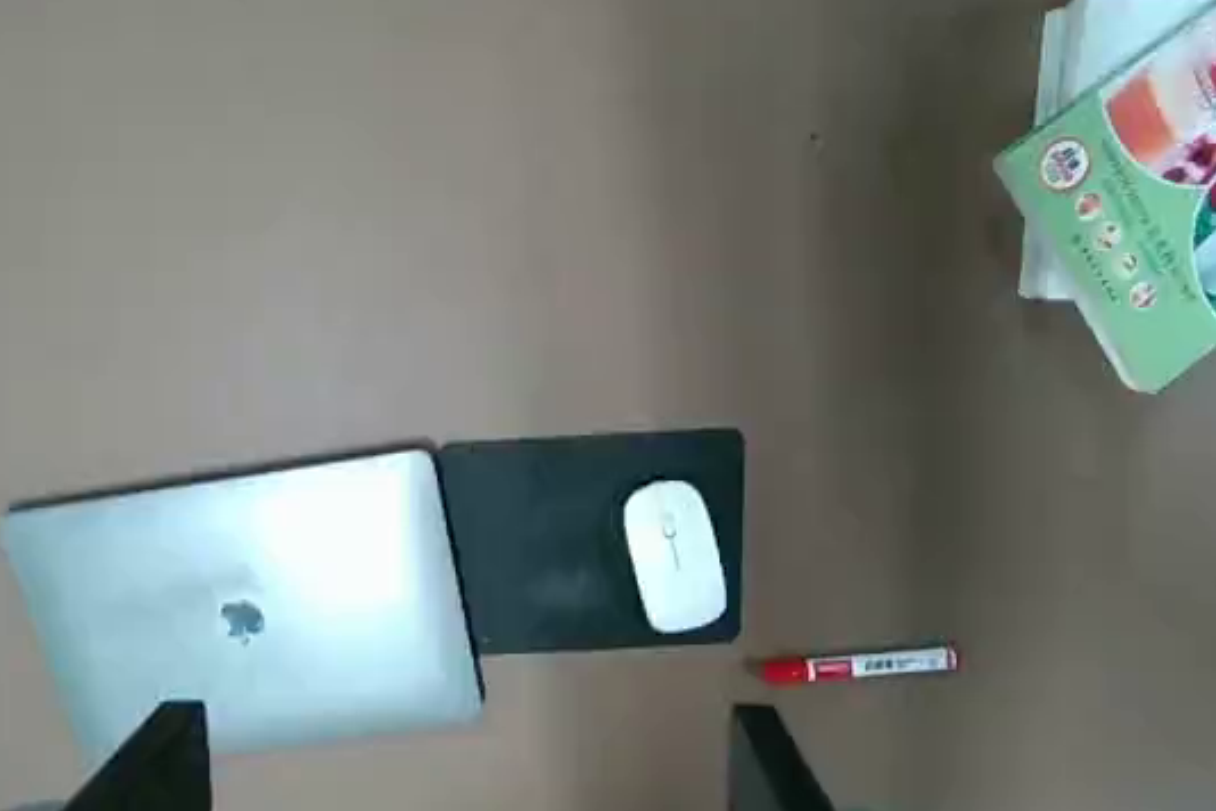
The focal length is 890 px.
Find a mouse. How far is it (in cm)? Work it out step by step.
Pixel: (672, 547)
Edges: (634, 566), (716, 544)
Size in the image = √((716 - 634)² + (566 - 544)²) = 85 px
Actual size ≈ 5.7 cm
Depth = focal length × actual size / size in the image = 890 × 5.7 / 85 = 59.7 cm
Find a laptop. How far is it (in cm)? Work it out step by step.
Pixel: (283, 597)
Edges: (41, 644), (456, 582)
Size in the image = √((456 - 41)² + (644 - 582)²) = 420 px
Actual size ≈ 30.4 cm
Depth = focal length × actual size / size in the image = 890 × 30.4 / 420 = 64.4 cm
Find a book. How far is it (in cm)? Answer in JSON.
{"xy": [1128, 183], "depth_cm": 51.5}
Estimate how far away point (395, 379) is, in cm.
58.9
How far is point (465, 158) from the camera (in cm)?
55.0
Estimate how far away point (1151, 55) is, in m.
0.498
